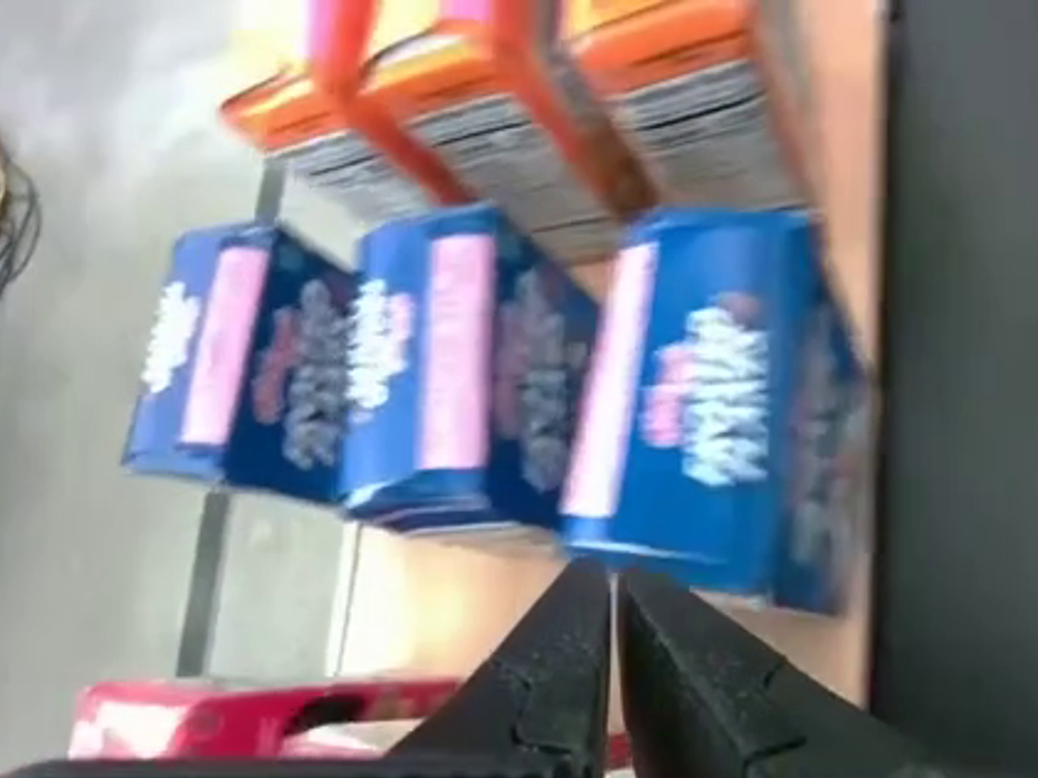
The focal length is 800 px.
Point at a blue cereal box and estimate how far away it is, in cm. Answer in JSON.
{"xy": [238, 423], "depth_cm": 21.2}
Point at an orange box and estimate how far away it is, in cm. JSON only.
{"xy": [478, 85], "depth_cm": 21.0}
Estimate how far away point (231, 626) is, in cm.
156.2
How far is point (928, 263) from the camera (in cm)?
29.7
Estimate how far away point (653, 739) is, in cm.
8.2
